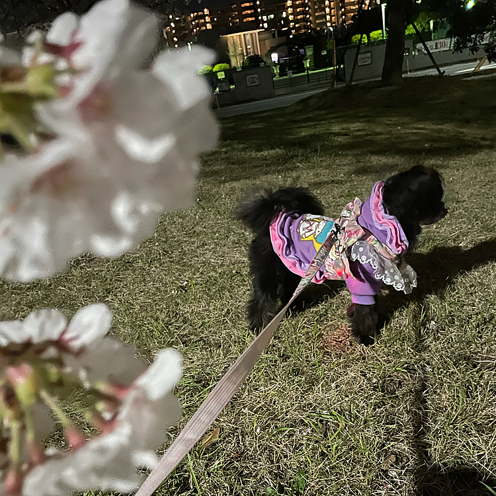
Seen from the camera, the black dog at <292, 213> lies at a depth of 4 feet.
